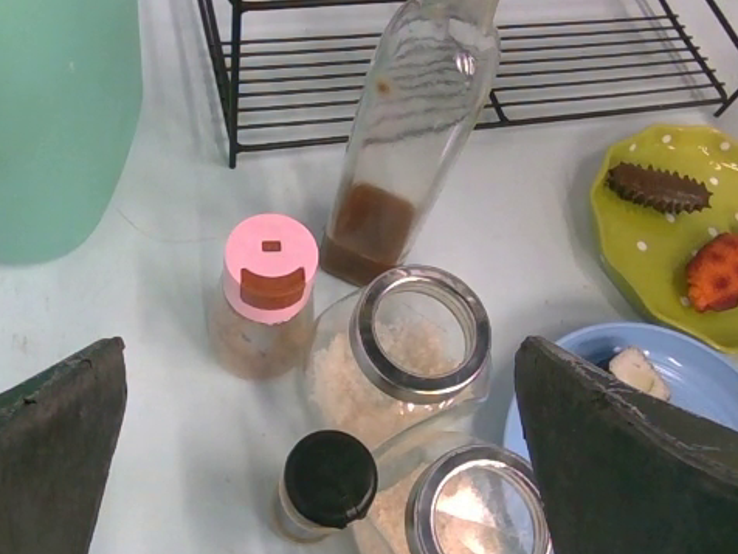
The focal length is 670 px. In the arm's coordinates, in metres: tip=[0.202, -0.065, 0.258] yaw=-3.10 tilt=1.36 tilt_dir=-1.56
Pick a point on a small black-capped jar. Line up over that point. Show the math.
Small black-capped jar: at (326, 480)
Going straight down, the gripper lands at: (275, 492)
Error right in the image ≈ 0.021 m
Error up in the image ≈ 0.002 m
Image right, in the arm's axes = (cos(yaw), sin(yaw)) = (cos(-3.10), sin(-3.10)) = (-0.999, -0.042)
Image up, in the arm's axes = (-sin(yaw), cos(yaw)) = (0.042, -0.999)
Move = error right * image right + error up * image up = 0.021 * (-0.999, -0.042) + 0.002 * (0.042, -0.999) = (-0.021, -0.003) m
Goal = tip + move = (0.202, -0.065) + (-0.021, -0.003) = (0.181, -0.068) m
Length of the move = sqrt((-0.021)^2 + (-0.003)^2) = 0.021 m
Lined up already (within 0.02 m)? 0.021 >= 0.02, so no
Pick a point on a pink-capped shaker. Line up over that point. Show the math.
Pink-capped shaker: at (268, 286)
Going straight down, the gripper lands at: (275, 492)
Error right in the image ≈ -0.007 m
Error up in the image ≈ 0.092 m
Image right, in the arm's axes = (cos(yaw), sin(yaw)) = (cos(-3.10), sin(-3.10)) = (-0.999, -0.042)
Image up, in the arm's axes = (-sin(yaw), cos(yaw)) = (0.042, -0.999)
Move = error right * image right + error up * image up = -0.007 * (-0.999, -0.042) + 0.092 * (0.042, -0.999) = (0.011, -0.092) m
Goal = tip + move = (0.202, -0.065) + (0.011, -0.092) = (0.213, -0.157) m
Length of the move = sqrt(0.011^2 + (-0.092)^2) = 0.093 m
Lined up already (within 0.02 m)? 0.093 >= 0.02, so no
